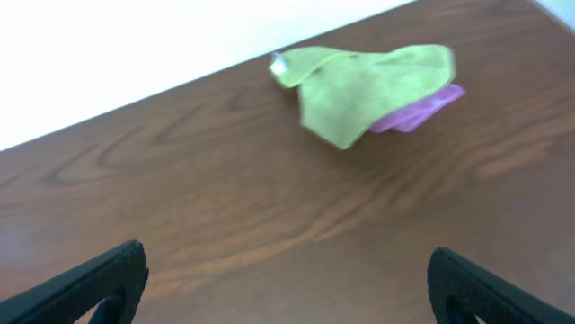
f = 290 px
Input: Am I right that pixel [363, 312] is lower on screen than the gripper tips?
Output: yes
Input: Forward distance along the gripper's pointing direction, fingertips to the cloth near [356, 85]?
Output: 351 mm
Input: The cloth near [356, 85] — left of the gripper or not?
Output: no
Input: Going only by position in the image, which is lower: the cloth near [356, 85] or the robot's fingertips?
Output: the robot's fingertips
